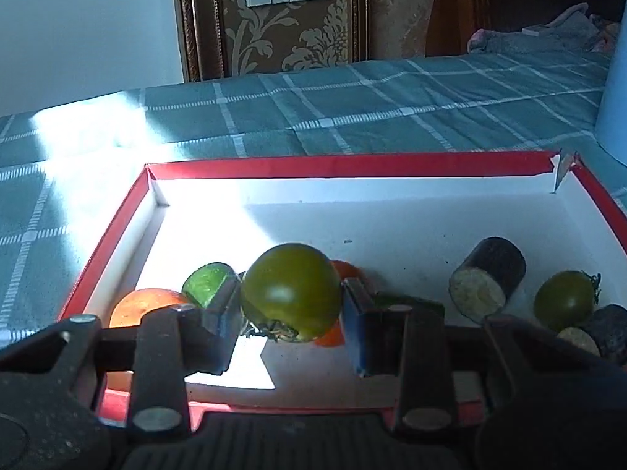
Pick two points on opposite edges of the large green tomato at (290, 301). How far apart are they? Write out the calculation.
True span ~ 3.1 cm
Edge pixels: (288, 341), (295, 242)
Span in pixels = sqrt((295 - 288)**2 + (341 - 242)**2) = 99 px
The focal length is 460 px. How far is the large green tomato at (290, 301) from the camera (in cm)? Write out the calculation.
Depth = focal length * true span / span in pixels = 460 * 3.1 / 99 = 14.4 cm
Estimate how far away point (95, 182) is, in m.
0.374
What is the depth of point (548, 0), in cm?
117.6
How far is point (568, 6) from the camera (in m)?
1.251
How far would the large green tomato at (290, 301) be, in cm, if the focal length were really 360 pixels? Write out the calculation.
Depth = focal length * true span / span in pixels = 360 * 3.1 / 99 = 11.3 cm
